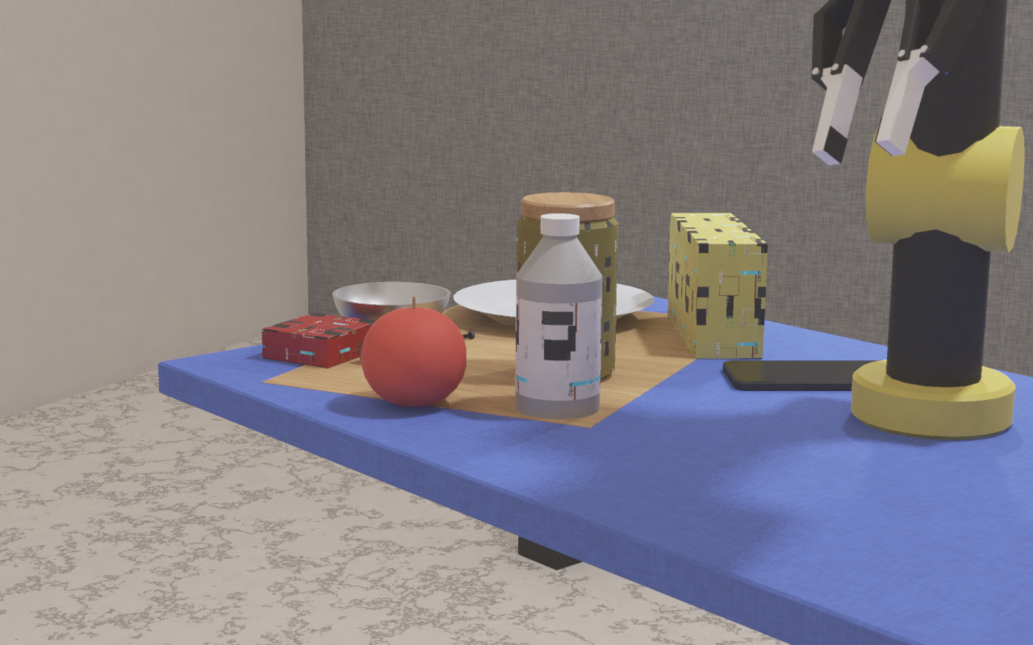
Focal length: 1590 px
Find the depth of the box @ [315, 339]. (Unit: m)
~1.39m

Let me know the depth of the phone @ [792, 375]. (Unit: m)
~1.35m

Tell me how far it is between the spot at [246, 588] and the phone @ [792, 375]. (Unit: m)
~2.21m

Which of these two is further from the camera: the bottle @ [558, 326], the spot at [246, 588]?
the spot at [246, 588]

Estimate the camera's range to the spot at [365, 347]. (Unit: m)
~1.25m

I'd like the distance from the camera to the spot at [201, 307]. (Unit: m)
~5.33m

